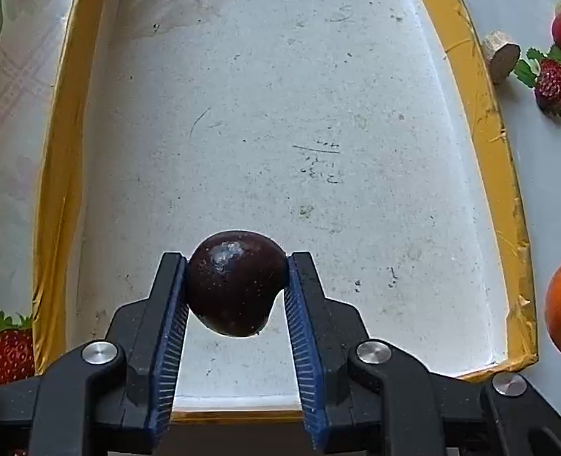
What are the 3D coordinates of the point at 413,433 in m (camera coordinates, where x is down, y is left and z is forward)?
(0.034, -0.022, 0.067)

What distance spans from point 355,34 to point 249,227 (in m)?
0.13

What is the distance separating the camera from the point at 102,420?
7.1cm

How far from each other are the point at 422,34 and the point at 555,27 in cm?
14.1

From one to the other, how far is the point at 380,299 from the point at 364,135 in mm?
80

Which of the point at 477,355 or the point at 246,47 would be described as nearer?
the point at 477,355

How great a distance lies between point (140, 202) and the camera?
0.18 m

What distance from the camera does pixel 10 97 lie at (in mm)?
182

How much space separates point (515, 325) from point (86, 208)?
0.19 meters

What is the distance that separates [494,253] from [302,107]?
117 mm

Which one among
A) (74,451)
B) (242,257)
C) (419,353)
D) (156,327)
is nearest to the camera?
(74,451)

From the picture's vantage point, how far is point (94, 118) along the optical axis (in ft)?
0.60

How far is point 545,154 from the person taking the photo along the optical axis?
0.814 ft

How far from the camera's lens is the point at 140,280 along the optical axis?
173 mm

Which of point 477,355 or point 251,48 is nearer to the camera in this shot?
point 477,355

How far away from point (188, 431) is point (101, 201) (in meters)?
0.10

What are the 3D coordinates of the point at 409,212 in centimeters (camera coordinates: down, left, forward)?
(-0.6, -6.1, 20.8)

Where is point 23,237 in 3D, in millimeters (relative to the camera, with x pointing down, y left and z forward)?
(7, 108, 172)

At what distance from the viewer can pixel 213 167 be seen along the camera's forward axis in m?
0.20

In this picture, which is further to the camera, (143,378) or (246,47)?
(246,47)

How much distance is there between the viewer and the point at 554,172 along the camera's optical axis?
9.66 inches

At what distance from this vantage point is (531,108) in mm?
259

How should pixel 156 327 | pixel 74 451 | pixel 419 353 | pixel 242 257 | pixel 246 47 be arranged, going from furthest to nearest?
pixel 246 47
pixel 419 353
pixel 242 257
pixel 156 327
pixel 74 451
